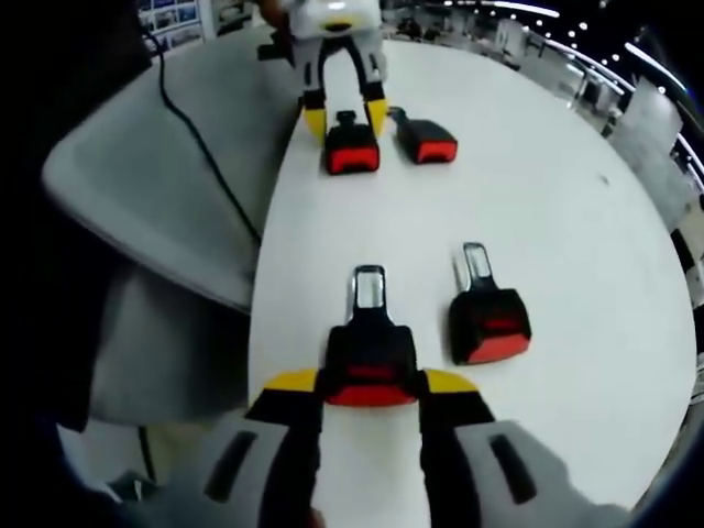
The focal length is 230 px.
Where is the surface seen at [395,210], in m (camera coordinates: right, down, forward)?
(0.031, -0.050, 0.193)

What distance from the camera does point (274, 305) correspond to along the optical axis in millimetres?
157

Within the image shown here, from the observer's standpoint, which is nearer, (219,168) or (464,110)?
(219,168)

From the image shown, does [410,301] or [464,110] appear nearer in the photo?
[410,301]

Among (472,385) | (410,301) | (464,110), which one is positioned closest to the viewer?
(472,385)

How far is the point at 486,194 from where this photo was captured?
0.204 m

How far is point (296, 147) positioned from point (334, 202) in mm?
113

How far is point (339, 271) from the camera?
16.8cm

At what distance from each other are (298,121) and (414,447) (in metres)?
0.389

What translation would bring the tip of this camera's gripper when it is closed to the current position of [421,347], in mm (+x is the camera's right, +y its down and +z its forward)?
(37, -11, 16)

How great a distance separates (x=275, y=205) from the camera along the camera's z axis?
0.201 metres

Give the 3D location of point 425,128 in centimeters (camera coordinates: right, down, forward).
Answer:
(7.2, -15.3, 21.2)

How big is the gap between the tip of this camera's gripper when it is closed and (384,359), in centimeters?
2.1

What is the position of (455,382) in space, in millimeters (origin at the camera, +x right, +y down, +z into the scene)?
(42, 49, 86)

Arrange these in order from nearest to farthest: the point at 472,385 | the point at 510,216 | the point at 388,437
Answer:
1. the point at 472,385
2. the point at 388,437
3. the point at 510,216

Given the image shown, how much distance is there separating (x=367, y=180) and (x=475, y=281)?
13.4 centimetres

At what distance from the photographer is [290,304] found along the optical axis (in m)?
0.157

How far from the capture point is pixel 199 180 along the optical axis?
145 millimetres

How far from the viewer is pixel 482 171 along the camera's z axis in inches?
8.77

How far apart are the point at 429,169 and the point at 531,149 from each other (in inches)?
9.26

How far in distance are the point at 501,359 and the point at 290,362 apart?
137 mm

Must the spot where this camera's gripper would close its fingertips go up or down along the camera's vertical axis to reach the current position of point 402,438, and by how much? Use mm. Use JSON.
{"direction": "down", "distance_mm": 43}

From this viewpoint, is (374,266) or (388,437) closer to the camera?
(388,437)

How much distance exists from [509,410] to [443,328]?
8.3 centimetres

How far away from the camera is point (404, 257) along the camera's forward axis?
17.1 centimetres

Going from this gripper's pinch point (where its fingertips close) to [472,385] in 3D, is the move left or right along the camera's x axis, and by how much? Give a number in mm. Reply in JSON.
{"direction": "right", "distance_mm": 43}

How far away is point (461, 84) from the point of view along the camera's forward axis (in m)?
0.413
